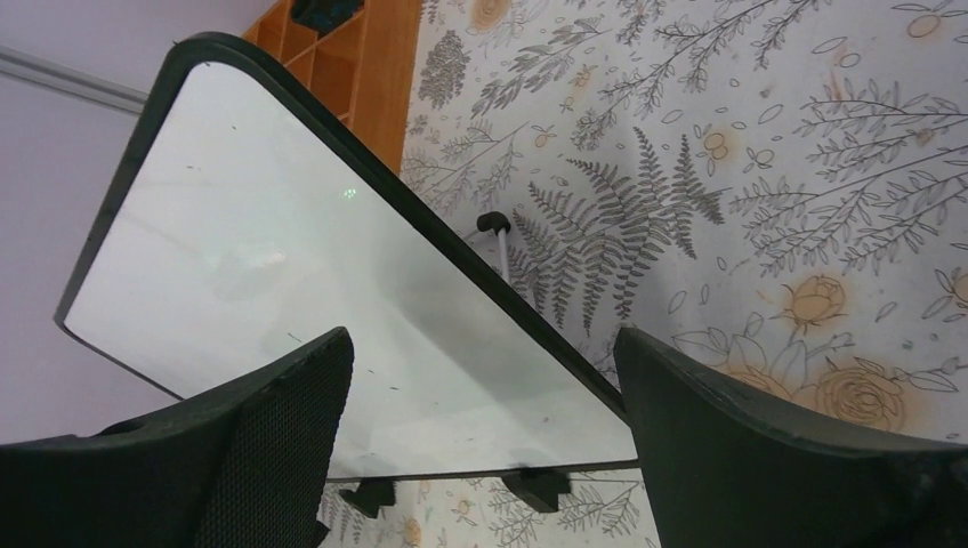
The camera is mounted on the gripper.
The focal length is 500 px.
Q: What advance is still needed to bring the fingertips level with the whiteboard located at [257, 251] in millimetres? Digits only.
A: 34
Q: Does aligning the hand with the whiteboard involve moving right?
A: No.
